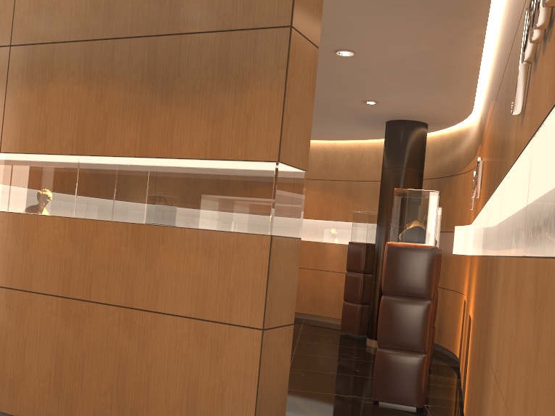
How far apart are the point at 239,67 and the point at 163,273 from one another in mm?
1272

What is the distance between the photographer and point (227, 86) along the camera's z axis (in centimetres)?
370

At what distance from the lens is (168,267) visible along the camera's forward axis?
12.4ft

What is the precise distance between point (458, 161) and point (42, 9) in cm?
658

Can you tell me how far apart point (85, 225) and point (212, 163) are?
0.99 meters

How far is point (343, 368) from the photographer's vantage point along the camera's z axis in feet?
24.5

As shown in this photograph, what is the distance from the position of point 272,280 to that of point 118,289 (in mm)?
1033

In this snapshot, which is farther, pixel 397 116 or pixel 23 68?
pixel 397 116

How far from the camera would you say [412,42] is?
5876 millimetres

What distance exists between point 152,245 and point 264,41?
4.43 ft

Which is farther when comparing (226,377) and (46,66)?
(46,66)

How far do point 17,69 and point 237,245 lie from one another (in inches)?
83.8

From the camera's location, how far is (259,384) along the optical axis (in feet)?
11.4

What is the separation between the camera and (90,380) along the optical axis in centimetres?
396

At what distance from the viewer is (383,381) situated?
5828mm

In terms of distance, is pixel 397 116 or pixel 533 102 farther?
pixel 397 116

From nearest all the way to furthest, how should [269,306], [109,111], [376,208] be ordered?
[269,306]
[109,111]
[376,208]

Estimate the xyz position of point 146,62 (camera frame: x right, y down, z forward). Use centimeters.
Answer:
(-80, -89, 397)

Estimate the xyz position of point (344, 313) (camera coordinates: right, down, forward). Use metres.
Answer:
(1.09, 1.71, 10.40)

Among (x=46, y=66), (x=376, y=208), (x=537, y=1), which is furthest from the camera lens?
(x=376, y=208)

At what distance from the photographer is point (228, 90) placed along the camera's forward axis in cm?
370

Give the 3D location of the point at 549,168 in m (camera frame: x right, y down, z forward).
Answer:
(0.72, -0.10, 1.72)

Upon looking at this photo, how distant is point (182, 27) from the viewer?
12.7 feet
